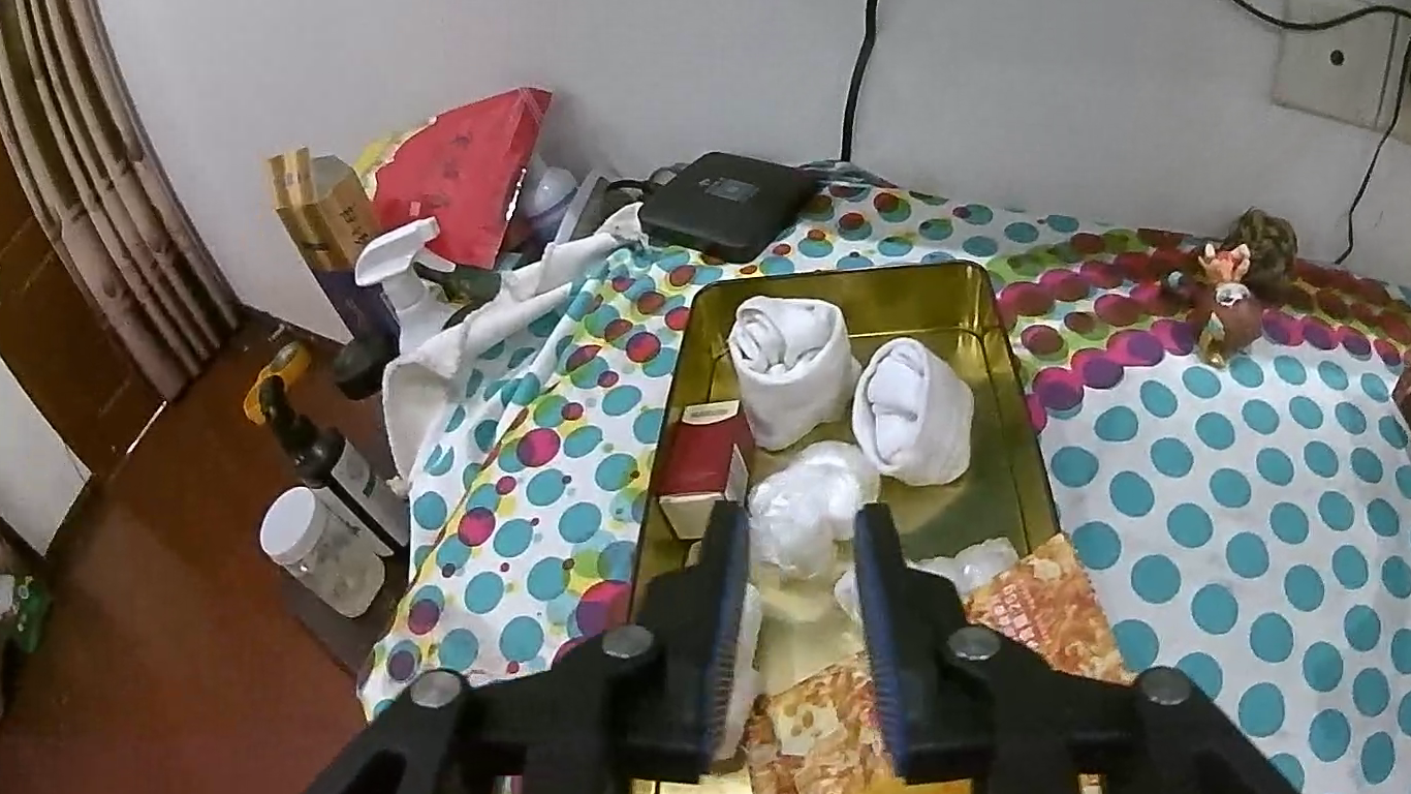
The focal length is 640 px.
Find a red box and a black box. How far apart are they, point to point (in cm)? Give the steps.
Red box: pixel (699, 463), depth: about 26.6 cm
Black box: pixel (727, 200), depth: about 45.7 cm
Offset in the image plane: about 15.9 cm
Depth offset = 45.7 - 26.6 = 19.1 cm
Total distance = sqrt(offset in the image plane^2 + depth offset^2) = sqrt(15.9^2 + 19.1^2) = 24.9 cm
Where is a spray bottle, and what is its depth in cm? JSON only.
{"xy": [395, 267], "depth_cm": 40.9}
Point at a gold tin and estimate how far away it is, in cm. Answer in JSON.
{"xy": [996, 344], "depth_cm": 29.3}
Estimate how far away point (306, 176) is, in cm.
37.4
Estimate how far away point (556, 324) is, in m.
0.44
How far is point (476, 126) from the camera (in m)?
0.51
